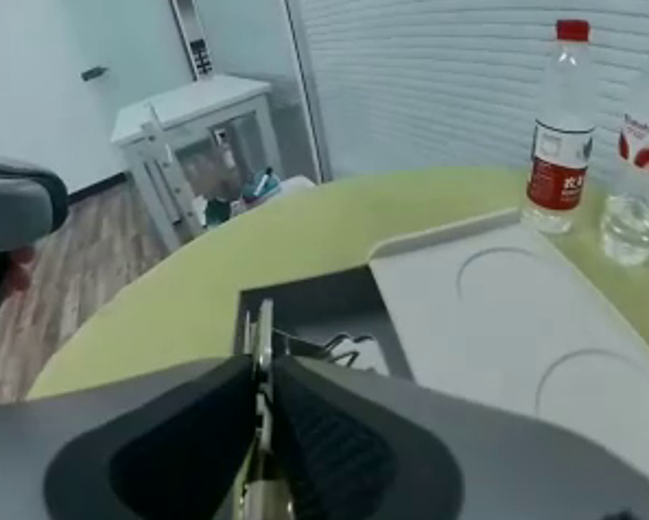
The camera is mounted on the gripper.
I'm trying to figure out how much farther back the spot at column 90, row 252 is than the spot at column 416, row 263. Any idea? Reply in plain English.
Close to 5.2 feet.

